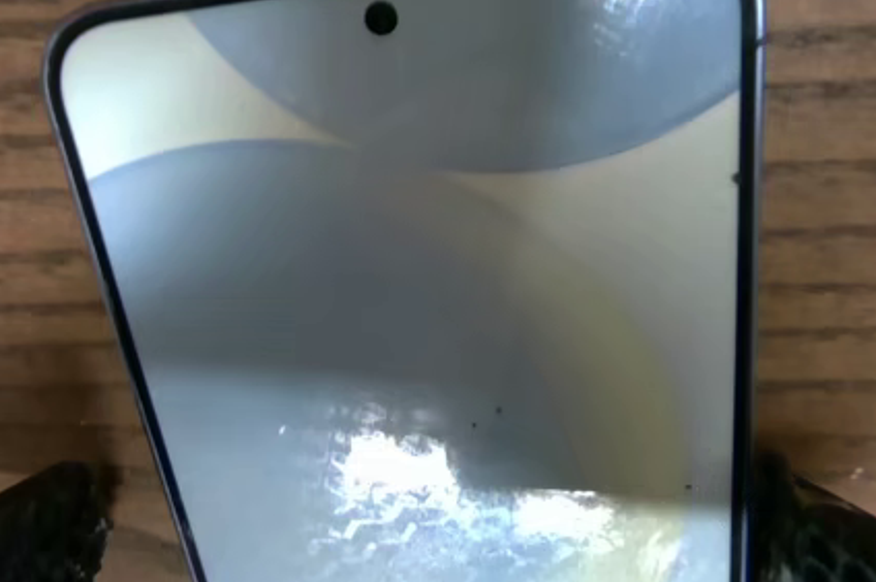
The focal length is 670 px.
Operator: How far is the phone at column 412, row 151 from the end of the gripper fingers? Use mm.
Robot: 52
